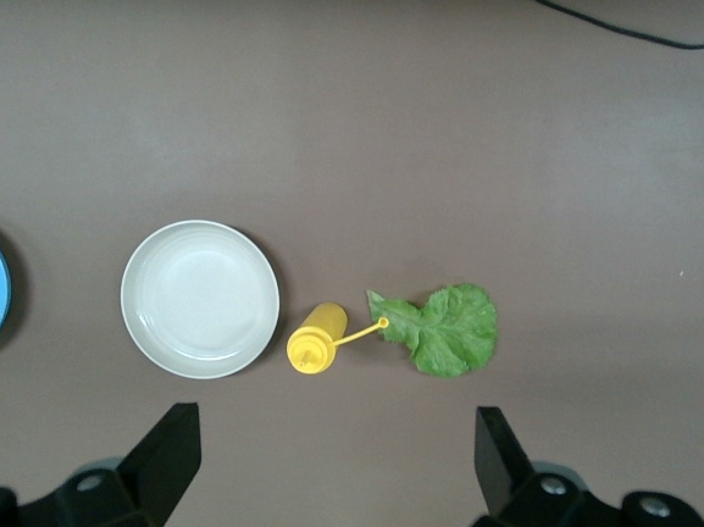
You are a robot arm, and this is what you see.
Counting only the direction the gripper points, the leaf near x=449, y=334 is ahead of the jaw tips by 40.7 cm.
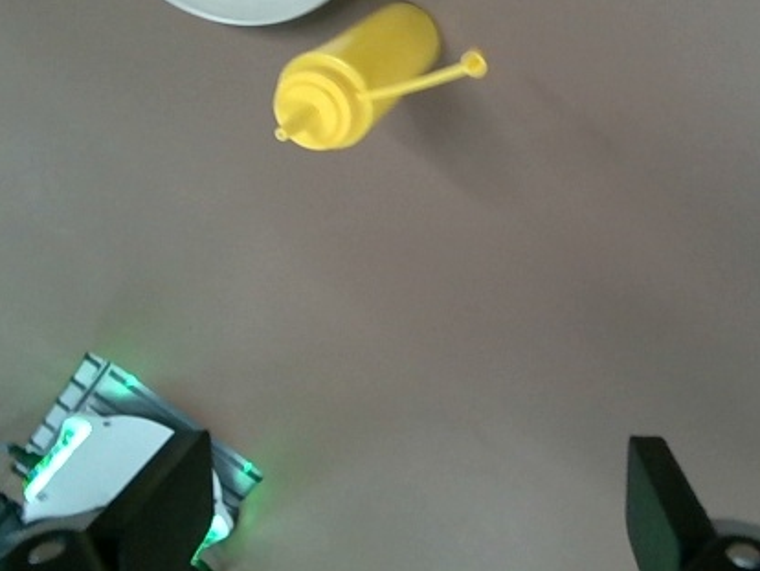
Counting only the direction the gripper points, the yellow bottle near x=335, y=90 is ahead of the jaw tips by 16.9 cm.
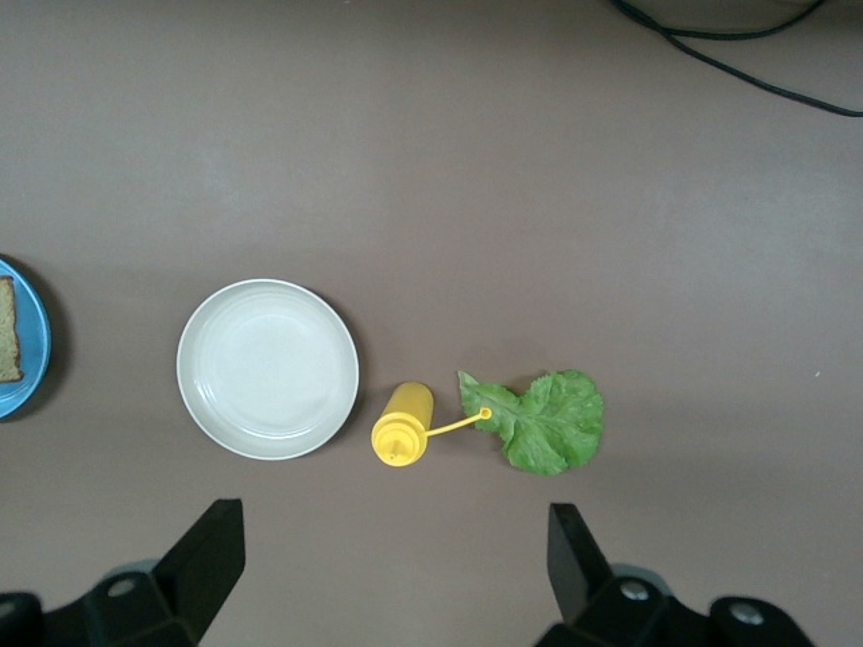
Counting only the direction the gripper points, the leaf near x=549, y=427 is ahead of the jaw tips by 39.0 cm.
